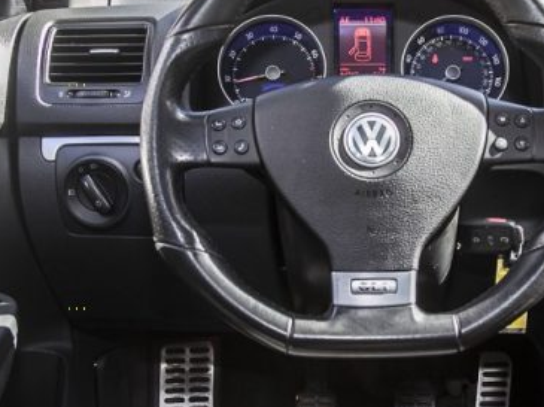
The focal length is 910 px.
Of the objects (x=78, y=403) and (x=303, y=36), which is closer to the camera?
(x=303, y=36)

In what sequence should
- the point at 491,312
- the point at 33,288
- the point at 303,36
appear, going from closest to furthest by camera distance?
the point at 491,312, the point at 303,36, the point at 33,288

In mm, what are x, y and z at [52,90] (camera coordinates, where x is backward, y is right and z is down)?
(-2090, -482, -250)

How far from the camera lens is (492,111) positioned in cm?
161

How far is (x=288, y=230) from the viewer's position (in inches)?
71.7

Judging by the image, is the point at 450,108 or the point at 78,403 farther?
the point at 78,403

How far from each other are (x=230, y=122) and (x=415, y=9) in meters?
0.49

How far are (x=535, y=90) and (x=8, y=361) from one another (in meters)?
1.24

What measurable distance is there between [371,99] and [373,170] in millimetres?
124

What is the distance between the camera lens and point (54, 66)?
2.10m

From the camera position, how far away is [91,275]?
7.26ft

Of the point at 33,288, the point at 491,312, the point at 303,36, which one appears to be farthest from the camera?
the point at 33,288

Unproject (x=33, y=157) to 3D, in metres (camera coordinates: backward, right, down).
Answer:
(-2.14, -0.54, -0.10)

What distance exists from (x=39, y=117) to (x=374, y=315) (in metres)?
0.95

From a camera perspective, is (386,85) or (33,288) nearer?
(386,85)

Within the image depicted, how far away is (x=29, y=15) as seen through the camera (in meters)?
2.20

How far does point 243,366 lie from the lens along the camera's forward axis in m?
2.43

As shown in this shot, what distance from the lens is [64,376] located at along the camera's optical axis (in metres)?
2.27

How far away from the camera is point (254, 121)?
1654mm

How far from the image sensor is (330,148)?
1.60 meters

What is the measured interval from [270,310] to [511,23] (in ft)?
2.16

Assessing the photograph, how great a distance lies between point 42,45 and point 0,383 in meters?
0.75

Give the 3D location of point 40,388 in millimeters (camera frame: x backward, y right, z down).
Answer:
(-2260, -556, 449)
